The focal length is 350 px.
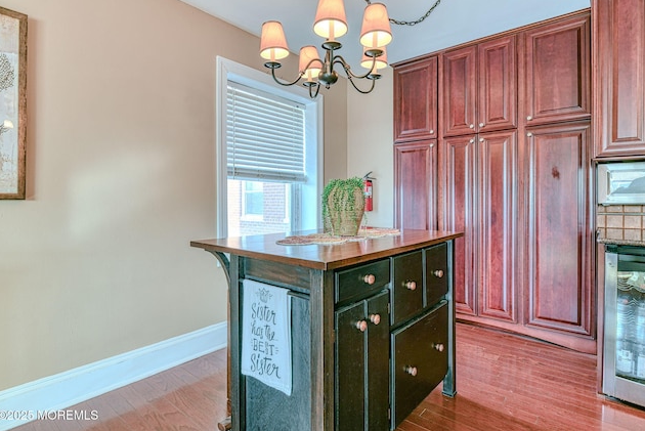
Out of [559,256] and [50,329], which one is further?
[559,256]

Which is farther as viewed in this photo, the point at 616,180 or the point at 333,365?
the point at 616,180

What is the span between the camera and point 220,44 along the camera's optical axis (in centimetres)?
275

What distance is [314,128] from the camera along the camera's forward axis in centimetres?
366

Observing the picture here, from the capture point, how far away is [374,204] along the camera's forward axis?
391 centimetres

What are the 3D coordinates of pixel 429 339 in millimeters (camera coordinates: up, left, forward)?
(-647, -558, 1838)

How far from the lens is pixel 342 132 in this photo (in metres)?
4.01

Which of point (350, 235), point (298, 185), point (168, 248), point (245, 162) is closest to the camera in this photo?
point (350, 235)

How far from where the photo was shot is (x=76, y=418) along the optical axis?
188cm

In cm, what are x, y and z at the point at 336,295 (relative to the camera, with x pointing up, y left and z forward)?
(-29, -5, 126)

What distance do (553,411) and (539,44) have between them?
2616mm

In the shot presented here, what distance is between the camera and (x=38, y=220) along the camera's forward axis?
192 cm

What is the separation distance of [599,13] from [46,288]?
3.52m

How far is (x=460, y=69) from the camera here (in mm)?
3188

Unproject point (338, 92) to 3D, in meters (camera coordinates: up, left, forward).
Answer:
(1.37, -0.18, 3.95)

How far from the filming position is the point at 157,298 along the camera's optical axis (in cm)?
242

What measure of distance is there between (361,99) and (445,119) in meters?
1.05

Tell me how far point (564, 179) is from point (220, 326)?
9.53 ft

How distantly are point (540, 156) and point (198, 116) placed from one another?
2674mm

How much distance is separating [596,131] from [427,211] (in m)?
1.51

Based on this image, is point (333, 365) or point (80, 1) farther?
point (80, 1)

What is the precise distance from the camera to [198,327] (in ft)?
8.72

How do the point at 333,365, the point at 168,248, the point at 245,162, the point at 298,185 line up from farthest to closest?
the point at 298,185 → the point at 245,162 → the point at 168,248 → the point at 333,365
